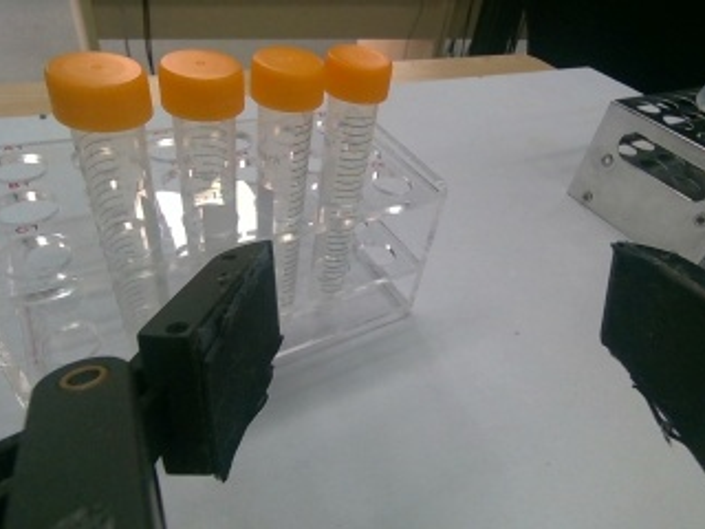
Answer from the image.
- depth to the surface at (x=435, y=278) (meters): 0.258
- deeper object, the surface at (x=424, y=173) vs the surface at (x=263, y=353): surface at (x=424, y=173)
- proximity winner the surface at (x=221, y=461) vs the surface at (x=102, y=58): surface at (x=221, y=461)
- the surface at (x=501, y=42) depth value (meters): 1.446
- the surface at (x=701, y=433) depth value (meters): 0.069
